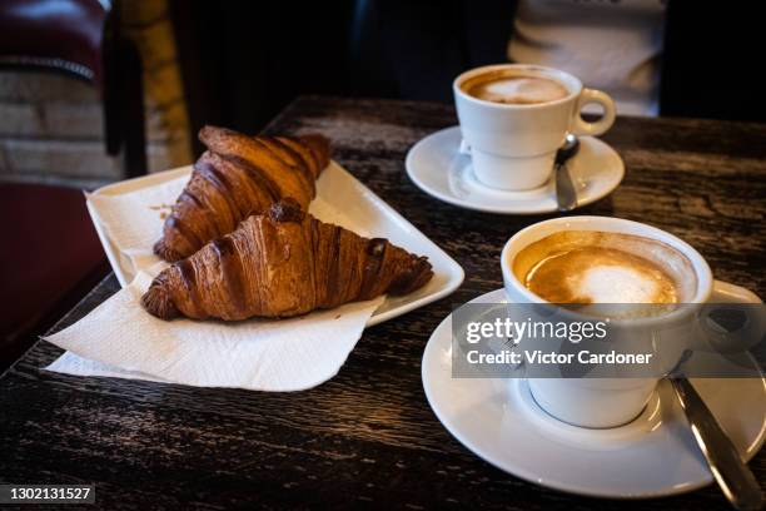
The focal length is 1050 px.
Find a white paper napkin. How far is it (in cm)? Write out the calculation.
Pixel: (199, 341)
Edge pixels: (109, 298), (344, 358)
Size in the image = sqrt((344 - 109)**2 + (358 - 298)**2) = 243 px
True size ~ 12.1 cm
Depth = focal length * true size / size in the image = 1050 * 12.1 / 243 = 52.3 cm
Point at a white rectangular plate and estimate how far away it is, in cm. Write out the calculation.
Pixel: (336, 211)
Edge pixels: (95, 192), (459, 267)
Size in the image = sqrt((459 - 95)**2 + (267 - 192)**2) = 372 px
True size ~ 22.9 cm
Depth = focal length * true size / size in the image = 1050 * 22.9 / 372 = 64.6 cm
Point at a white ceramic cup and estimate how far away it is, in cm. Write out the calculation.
Pixel: (608, 390)
Edge pixels: (588, 425), (631, 222)
Size in the image = sqrt((631 - 588)**2 + (425 - 222)**2) = 208 px
True size ~ 9.2 cm
Depth = focal length * true size / size in the image = 1050 * 9.2 / 208 = 46.4 cm
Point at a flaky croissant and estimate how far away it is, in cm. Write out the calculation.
Pixel: (282, 269)
Edge pixels: (149, 287), (424, 257)
Size in the image = sqrt((424 - 149)**2 + (287 - 257)**2) = 277 px
True size ~ 14.3 cm
Depth = focal length * true size / size in the image = 1050 * 14.3 / 277 = 54.2 cm
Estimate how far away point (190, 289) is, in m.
0.537
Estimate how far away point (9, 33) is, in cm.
87.7
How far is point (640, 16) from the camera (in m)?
0.907
